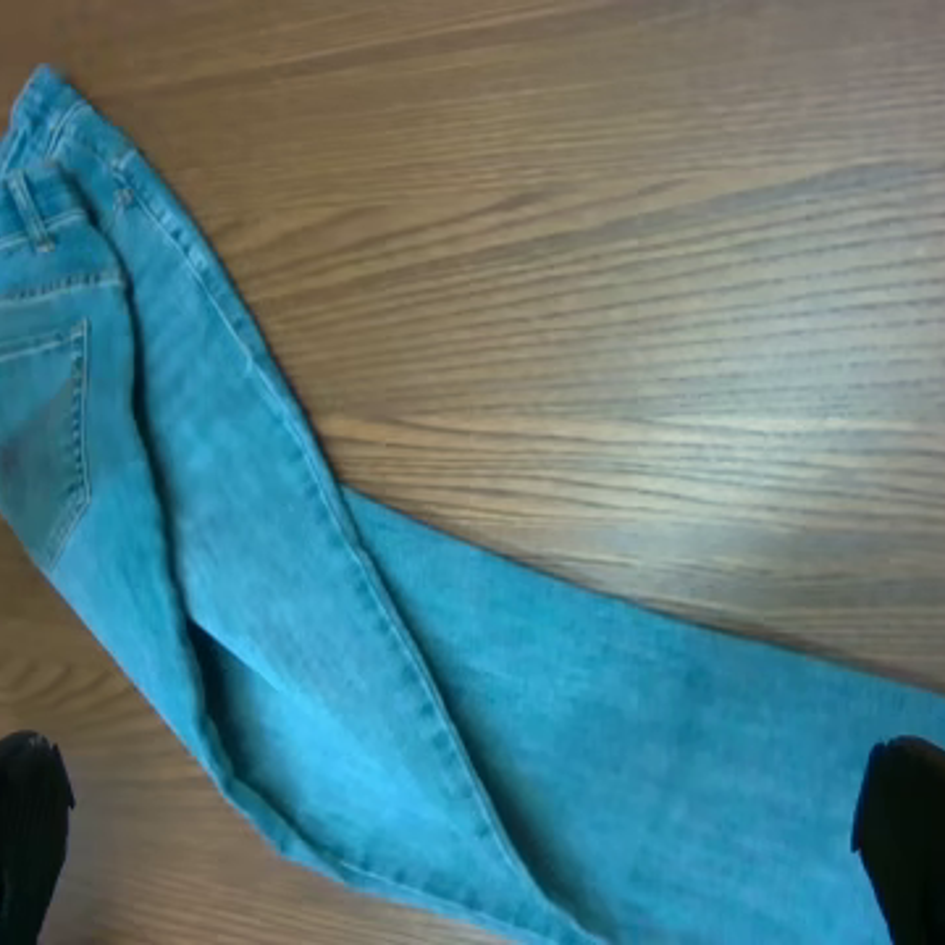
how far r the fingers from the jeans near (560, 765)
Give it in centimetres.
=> Approximately 36.7 centimetres.
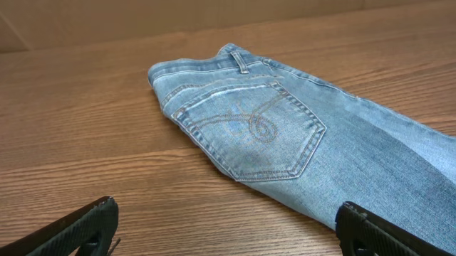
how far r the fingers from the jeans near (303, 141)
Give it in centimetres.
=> Approximately 14.4 centimetres.
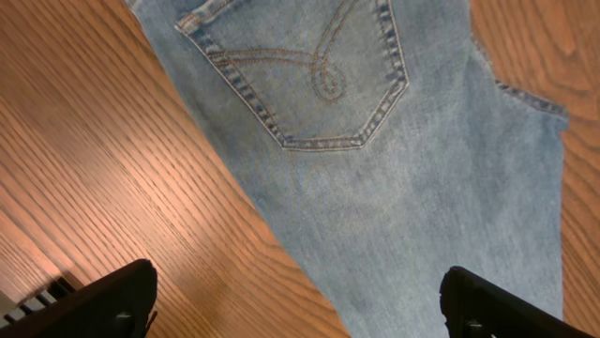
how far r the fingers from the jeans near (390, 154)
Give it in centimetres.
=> Approximately 19.0 centimetres.
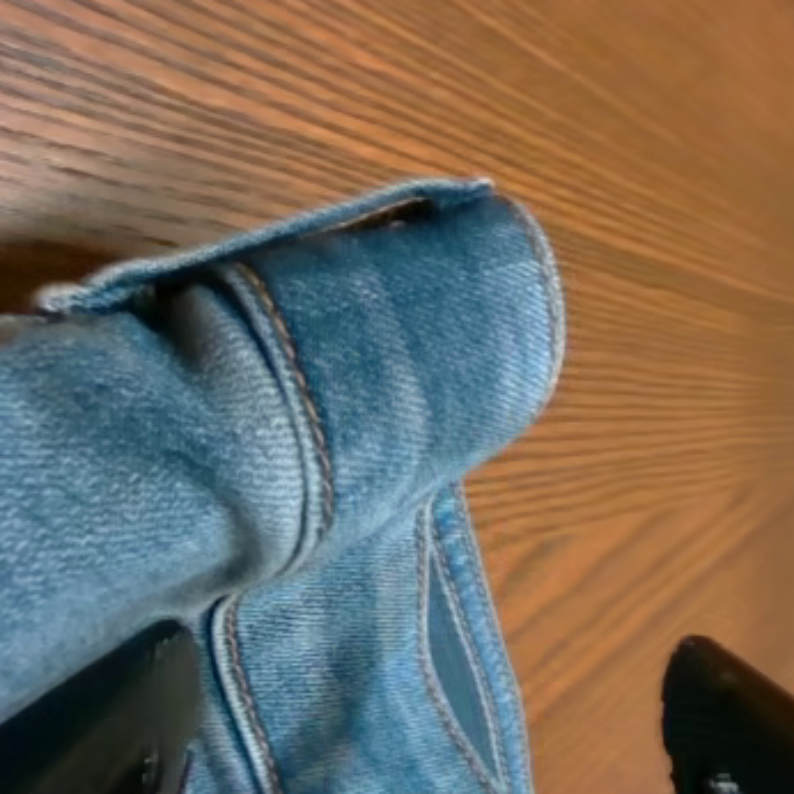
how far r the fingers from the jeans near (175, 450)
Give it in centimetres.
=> Approximately 4.3 centimetres.
